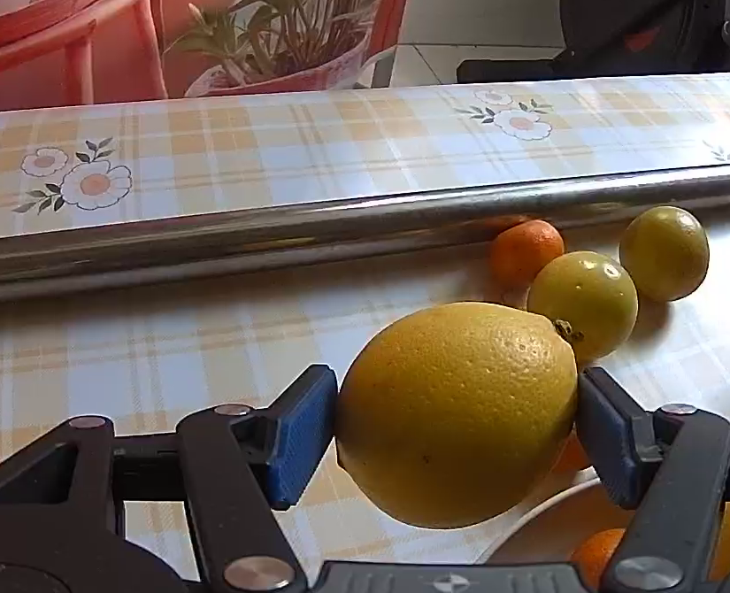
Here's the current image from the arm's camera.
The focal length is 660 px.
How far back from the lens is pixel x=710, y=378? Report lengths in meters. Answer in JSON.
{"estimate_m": 0.284}
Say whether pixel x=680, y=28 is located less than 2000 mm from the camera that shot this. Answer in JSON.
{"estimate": true}
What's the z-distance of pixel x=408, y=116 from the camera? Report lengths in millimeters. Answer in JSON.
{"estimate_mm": 403}
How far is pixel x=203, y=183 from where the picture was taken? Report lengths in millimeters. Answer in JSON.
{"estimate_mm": 333}
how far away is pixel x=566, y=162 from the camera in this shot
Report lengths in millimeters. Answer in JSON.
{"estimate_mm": 389}
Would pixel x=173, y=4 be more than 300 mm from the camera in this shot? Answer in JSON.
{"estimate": true}
